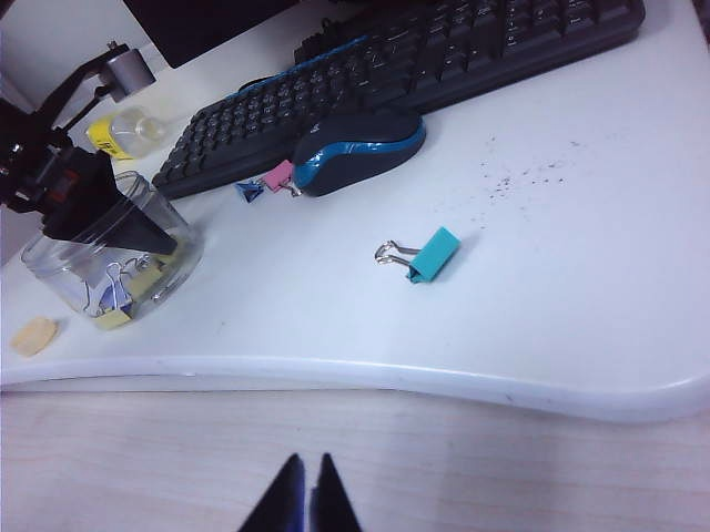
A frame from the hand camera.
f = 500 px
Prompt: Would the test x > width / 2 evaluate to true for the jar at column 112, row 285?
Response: No

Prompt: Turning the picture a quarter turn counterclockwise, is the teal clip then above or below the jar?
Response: Above

